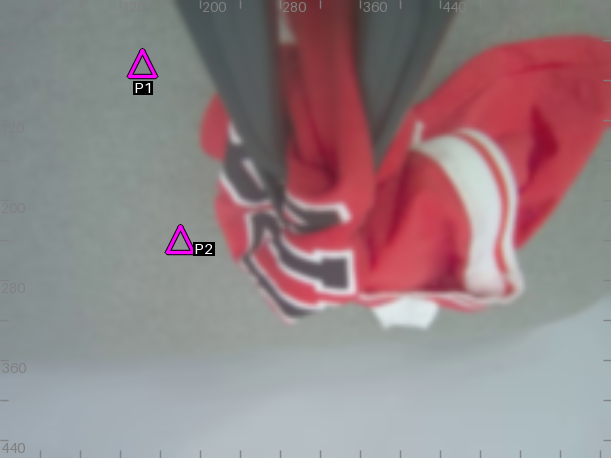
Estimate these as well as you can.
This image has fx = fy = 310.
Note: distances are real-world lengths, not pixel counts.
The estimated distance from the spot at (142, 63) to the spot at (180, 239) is 12.5cm.
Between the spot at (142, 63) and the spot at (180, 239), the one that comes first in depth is the spot at (142, 63).
